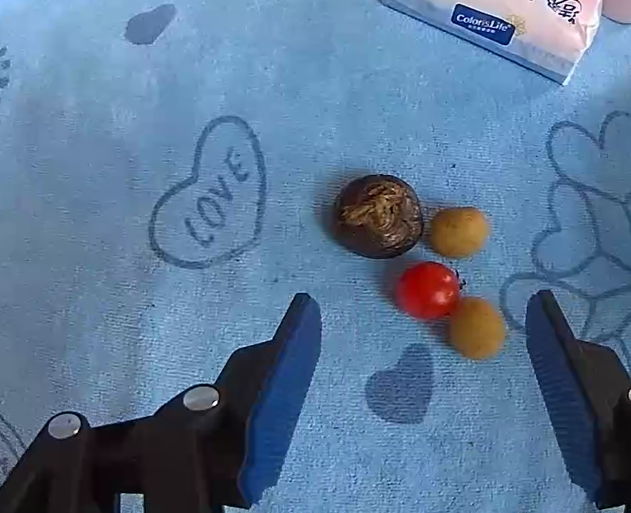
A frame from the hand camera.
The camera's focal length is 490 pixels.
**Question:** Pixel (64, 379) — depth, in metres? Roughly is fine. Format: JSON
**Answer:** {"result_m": 0.21}

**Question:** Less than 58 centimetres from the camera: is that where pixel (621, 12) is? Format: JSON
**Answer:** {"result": true}

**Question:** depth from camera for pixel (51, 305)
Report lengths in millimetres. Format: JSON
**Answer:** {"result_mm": 221}

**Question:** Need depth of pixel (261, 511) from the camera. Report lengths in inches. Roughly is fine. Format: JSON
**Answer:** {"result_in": 8}

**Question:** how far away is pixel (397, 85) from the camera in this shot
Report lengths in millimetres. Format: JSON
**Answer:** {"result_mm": 253}

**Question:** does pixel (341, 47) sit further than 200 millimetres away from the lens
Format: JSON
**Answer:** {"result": true}

